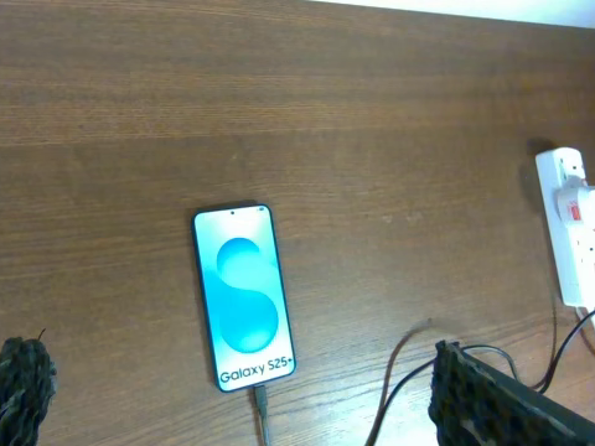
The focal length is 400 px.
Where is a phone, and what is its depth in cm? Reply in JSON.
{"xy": [251, 336], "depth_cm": 35.7}
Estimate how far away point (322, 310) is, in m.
0.397
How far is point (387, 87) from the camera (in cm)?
46.6
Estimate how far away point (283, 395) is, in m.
0.371
